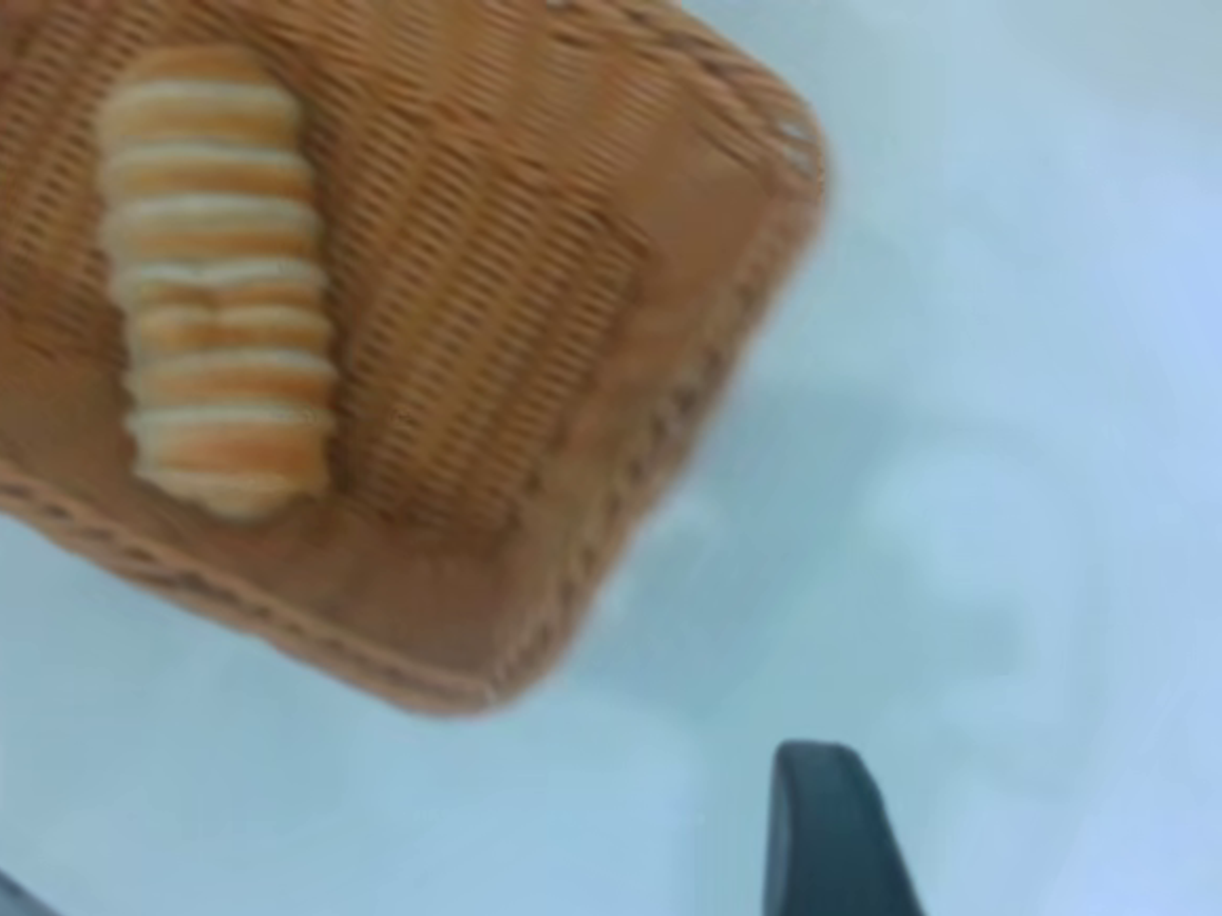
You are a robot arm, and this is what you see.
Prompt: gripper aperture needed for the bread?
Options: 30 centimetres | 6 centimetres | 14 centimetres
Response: 6 centimetres

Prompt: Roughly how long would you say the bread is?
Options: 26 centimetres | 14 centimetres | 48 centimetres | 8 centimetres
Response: 14 centimetres

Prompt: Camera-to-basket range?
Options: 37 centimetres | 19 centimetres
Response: 37 centimetres

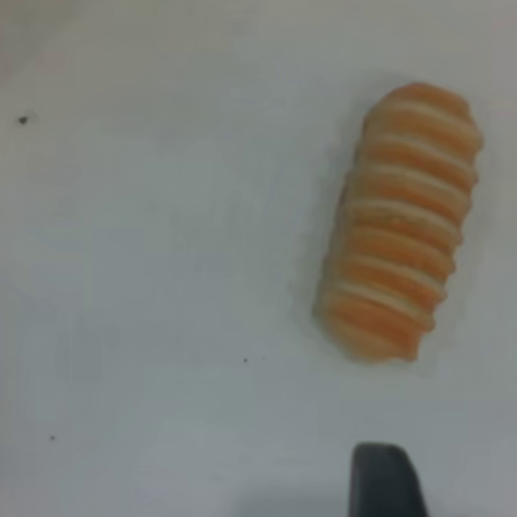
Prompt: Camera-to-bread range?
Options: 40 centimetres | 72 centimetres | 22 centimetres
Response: 40 centimetres

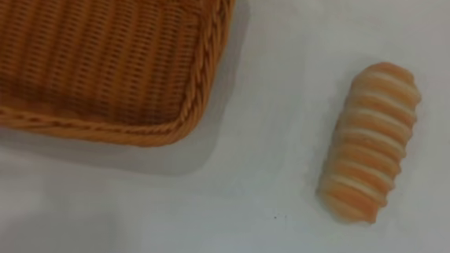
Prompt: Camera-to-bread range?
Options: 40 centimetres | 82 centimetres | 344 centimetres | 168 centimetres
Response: 40 centimetres

